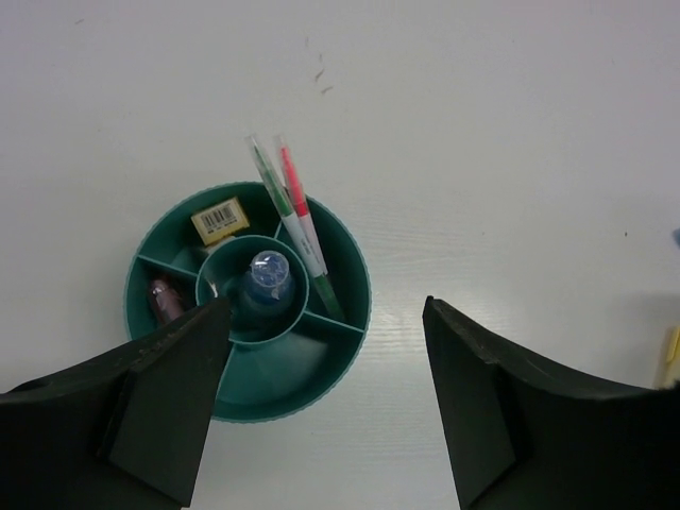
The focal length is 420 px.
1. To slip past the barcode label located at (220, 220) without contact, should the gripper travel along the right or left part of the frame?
Right
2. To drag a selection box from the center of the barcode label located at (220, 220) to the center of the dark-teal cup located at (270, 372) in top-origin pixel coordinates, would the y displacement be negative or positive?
Positive
